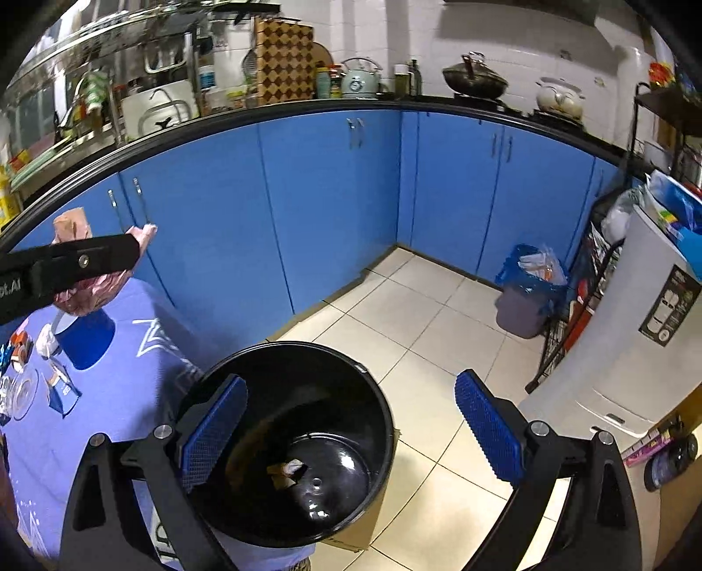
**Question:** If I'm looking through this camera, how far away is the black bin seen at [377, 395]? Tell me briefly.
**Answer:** Estimated at 238 millimetres.

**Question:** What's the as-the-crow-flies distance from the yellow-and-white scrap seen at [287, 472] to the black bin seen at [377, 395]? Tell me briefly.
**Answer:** I'd say 261 millimetres.

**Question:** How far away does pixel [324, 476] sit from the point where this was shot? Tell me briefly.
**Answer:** Roughly 369 millimetres from the viewpoint.

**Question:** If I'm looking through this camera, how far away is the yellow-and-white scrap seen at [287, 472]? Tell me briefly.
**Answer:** I'd estimate 361 millimetres.

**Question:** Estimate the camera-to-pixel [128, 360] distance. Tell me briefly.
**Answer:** I'd say 189 millimetres.

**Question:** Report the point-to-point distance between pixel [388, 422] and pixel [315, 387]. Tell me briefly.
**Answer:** My estimate is 145 millimetres.

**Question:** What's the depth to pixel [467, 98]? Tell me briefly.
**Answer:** Estimated at 921 millimetres.

